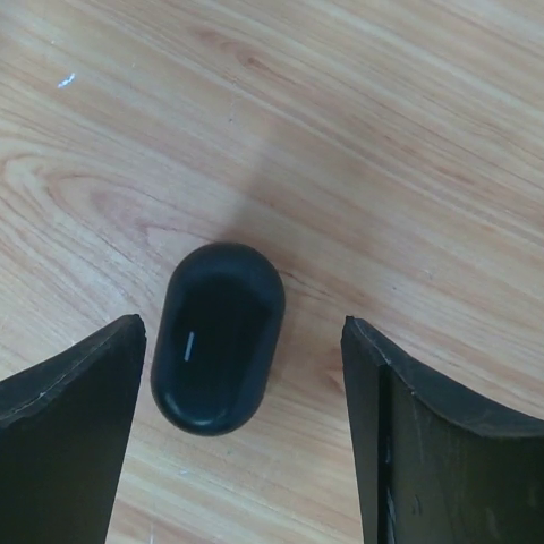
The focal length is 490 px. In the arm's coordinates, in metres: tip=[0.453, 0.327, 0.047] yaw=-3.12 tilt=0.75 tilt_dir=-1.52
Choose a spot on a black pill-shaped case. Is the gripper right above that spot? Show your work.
Black pill-shaped case: at (222, 317)
Spot straight below the gripper: (237, 325)
Error right in the picture: about -0.005 m
Error up in the picture: about 0.003 m
Picture right, in the arm's axes = (cos(yaw), sin(yaw)) = (cos(-3.12), sin(-3.12)) = (-1.000, -0.022)
Picture up, in the arm's axes = (-sin(yaw), cos(yaw)) = (0.022, -1.000)
Move = error right * picture right + error up * picture up = -0.005 * (-1.000, -0.022) + 0.003 * (0.022, -1.000) = (0.005, -0.003) m
Target = tip + move = (0.453, 0.327) + (0.005, -0.003) = (0.458, 0.324) m
Distance to move = sqrt(0.005^2 + (-0.003)^2) = 0.006 m
Lined up (within 0.02 m)? 0.006 < 0.02, so yes
